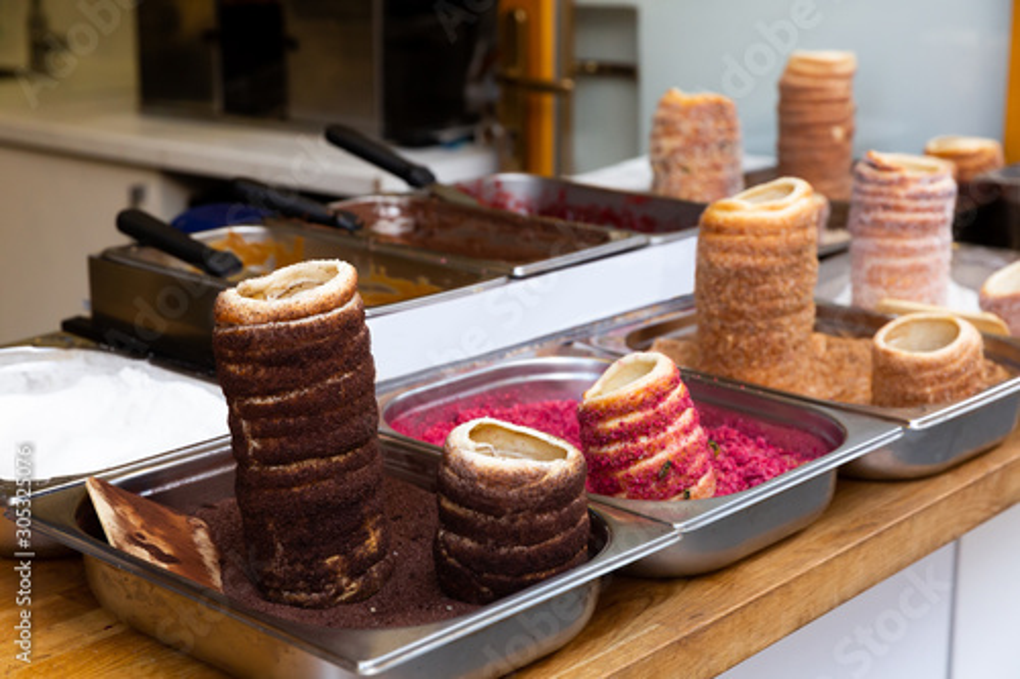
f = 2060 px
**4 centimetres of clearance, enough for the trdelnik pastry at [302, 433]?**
no

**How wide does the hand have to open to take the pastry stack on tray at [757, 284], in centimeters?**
8.2 centimetres

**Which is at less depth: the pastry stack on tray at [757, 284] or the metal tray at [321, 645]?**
the metal tray

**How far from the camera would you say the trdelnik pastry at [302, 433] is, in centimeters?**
111.3 centimetres

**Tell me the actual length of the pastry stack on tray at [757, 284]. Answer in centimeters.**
13.7 centimetres

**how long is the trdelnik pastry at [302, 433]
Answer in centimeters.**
18.3 centimetres

